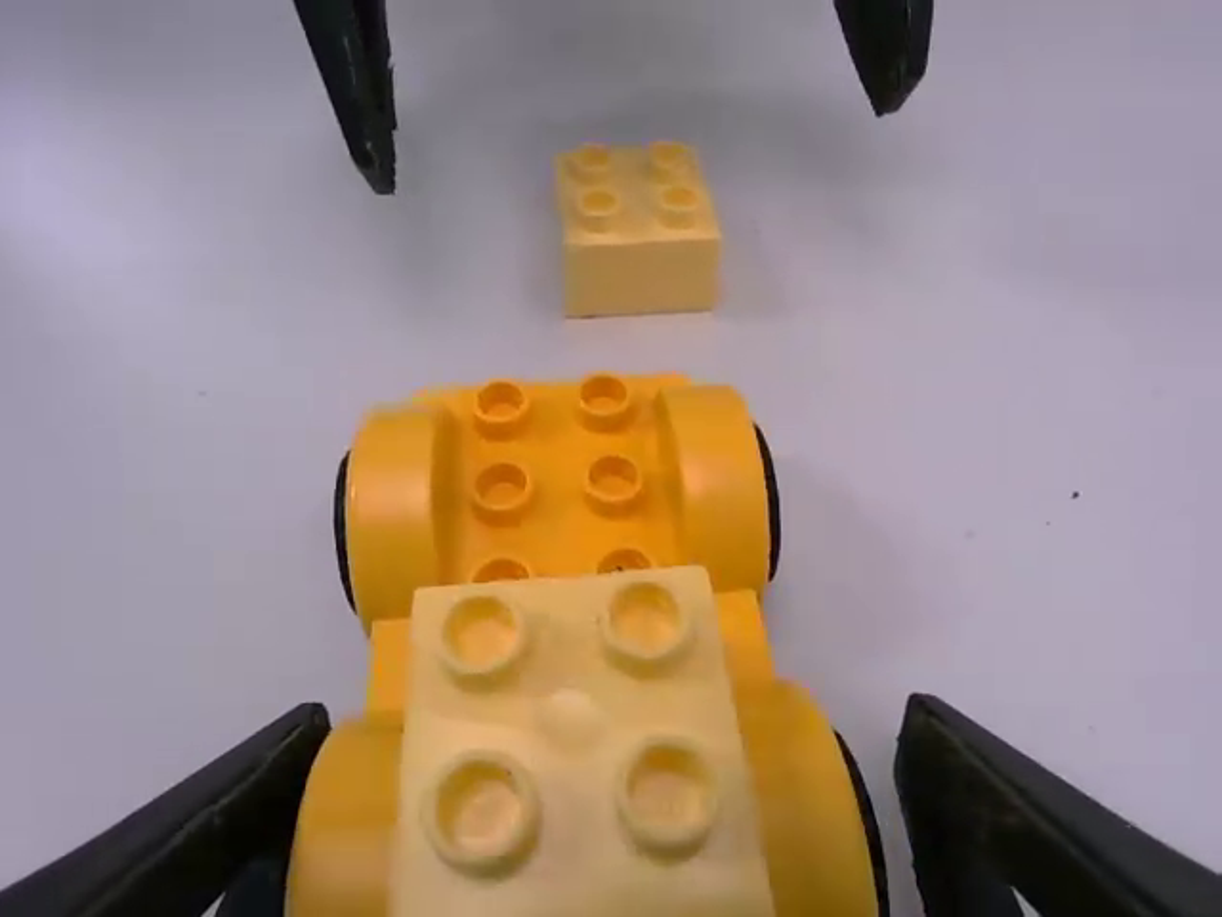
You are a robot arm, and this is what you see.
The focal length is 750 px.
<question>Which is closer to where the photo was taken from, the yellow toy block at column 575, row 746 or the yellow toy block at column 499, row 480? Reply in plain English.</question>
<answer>The yellow toy block at column 575, row 746 is closer to the camera.</answer>
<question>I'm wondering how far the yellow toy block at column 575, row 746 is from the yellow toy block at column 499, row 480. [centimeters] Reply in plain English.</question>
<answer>Estimated: 5 centimetres.</answer>
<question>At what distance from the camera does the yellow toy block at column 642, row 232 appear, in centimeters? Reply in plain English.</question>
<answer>Looks like 15 centimetres.</answer>
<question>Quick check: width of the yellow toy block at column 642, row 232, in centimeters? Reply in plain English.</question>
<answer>About 3 centimetres.</answer>
